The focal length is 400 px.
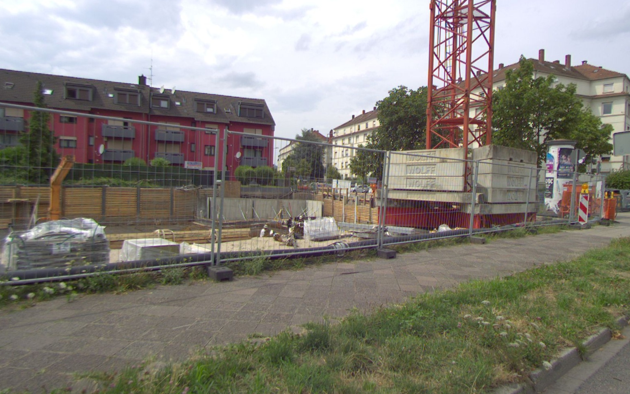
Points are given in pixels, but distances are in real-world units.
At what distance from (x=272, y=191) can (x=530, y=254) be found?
41.0 meters

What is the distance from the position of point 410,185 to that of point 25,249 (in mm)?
13572

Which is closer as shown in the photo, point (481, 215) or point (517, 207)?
point (517, 207)

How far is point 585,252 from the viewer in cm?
839

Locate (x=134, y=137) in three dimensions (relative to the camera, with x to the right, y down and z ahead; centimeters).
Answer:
(-2244, -712, 5080)

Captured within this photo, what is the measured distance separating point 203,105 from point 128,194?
21.2 metres

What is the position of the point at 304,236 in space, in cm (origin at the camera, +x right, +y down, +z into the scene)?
(-31, 119, 1291)

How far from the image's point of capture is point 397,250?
26.7 feet

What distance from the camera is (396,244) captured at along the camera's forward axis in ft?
27.9

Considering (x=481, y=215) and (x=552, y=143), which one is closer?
(x=481, y=215)

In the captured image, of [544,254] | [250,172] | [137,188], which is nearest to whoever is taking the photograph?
[544,254]

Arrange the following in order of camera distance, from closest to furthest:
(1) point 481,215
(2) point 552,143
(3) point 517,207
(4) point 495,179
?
(4) point 495,179 → (3) point 517,207 → (1) point 481,215 → (2) point 552,143

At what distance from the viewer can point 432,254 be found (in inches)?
306

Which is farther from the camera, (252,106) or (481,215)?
(252,106)

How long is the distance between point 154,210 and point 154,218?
0.78 meters

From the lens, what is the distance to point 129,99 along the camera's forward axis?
50.5m

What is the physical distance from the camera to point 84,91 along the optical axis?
160 ft

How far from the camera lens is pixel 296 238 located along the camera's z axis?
1231 centimetres

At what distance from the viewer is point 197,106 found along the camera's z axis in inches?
2152

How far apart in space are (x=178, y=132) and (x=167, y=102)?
437cm

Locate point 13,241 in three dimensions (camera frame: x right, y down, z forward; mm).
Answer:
(-3973, 567, 5436)

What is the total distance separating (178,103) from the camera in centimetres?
5479

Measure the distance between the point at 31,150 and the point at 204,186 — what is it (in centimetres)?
1531
